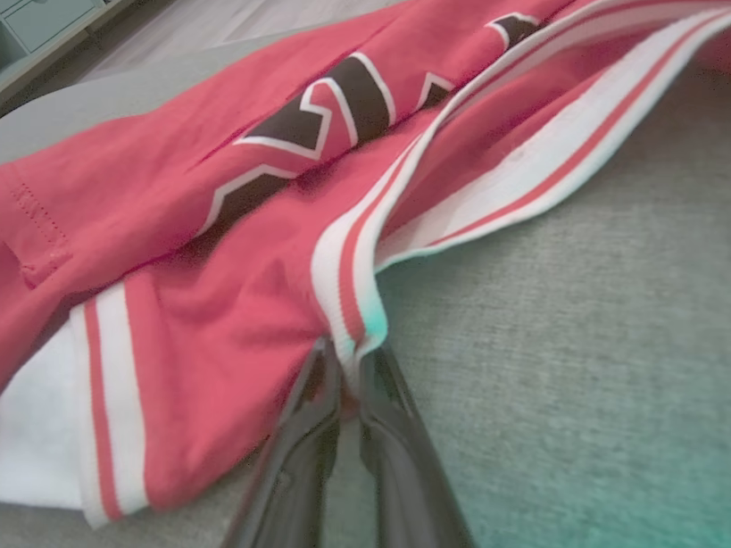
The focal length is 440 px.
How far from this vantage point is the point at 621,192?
109 mm

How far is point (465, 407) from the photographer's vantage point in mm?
86

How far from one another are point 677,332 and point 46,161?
8.05 inches

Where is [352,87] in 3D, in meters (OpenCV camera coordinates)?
(-0.004, -0.057, 0.139)

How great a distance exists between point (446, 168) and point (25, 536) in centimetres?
14.4

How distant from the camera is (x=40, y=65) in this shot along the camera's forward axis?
170.7 centimetres

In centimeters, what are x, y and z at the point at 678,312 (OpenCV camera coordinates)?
(6.1, 0.8, 8.7)

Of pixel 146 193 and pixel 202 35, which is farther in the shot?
pixel 202 35

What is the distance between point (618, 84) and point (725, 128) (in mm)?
29

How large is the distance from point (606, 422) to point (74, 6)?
241.6cm

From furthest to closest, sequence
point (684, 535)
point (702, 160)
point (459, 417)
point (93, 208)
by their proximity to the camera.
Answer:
point (93, 208) → point (702, 160) → point (459, 417) → point (684, 535)

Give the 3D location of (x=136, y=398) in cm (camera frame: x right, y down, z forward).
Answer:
(-5.3, 2.9, 9.7)

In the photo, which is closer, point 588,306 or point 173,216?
point 588,306

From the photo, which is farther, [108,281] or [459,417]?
[108,281]

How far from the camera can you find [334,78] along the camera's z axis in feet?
0.457

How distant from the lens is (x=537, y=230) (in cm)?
10.9

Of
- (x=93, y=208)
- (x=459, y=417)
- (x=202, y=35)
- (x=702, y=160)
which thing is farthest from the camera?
(x=202, y=35)

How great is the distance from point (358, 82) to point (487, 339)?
0.090 metres

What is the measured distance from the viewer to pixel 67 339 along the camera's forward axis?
111 millimetres

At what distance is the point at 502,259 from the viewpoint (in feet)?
0.349

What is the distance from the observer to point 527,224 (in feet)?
0.364

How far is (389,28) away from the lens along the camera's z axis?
0.512 ft

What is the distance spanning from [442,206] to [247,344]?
0.062 metres
